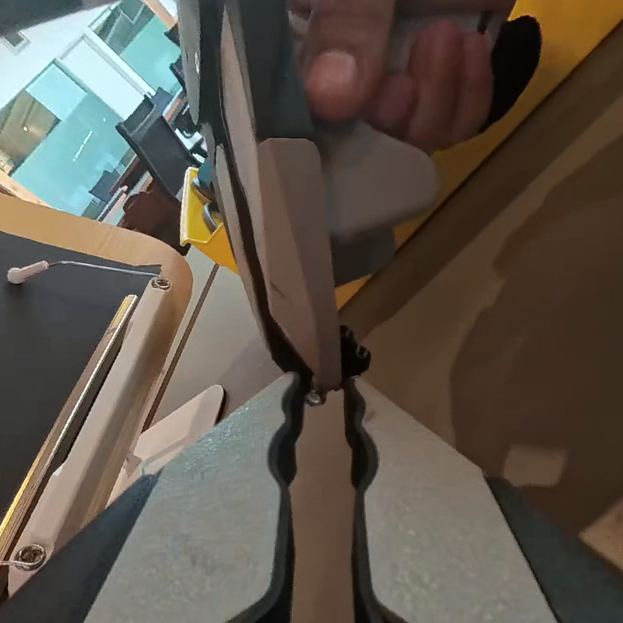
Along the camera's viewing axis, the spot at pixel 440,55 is 186 millimetres out.
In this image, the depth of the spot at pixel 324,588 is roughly 191 millimetres.
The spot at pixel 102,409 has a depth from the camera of 258 millimetres.
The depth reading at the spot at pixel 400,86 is 185 millimetres.
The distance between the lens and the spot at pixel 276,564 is 70 millimetres.
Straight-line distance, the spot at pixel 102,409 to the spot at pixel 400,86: 197 millimetres.
